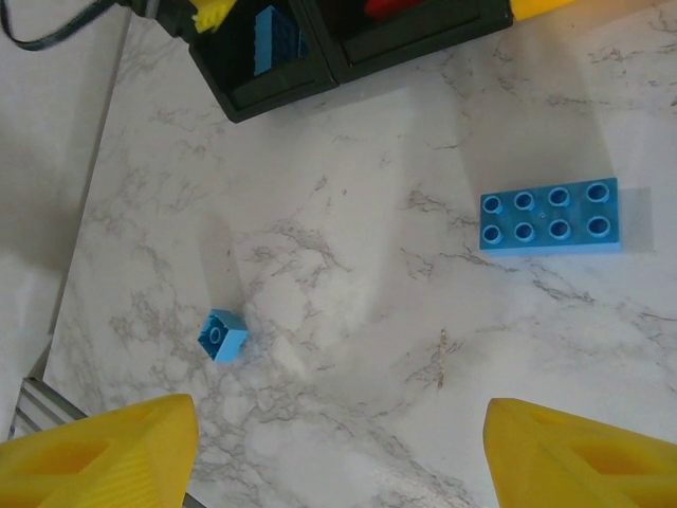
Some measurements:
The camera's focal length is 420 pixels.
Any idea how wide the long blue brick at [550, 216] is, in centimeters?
I'd estimate 3.3 cm.

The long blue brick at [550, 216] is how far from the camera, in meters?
Approximately 0.204 m.

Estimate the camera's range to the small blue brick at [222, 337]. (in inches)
Somewhere near 13.1 in.

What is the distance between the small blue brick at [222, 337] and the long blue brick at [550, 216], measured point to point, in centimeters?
Best guess: 24.9 cm.

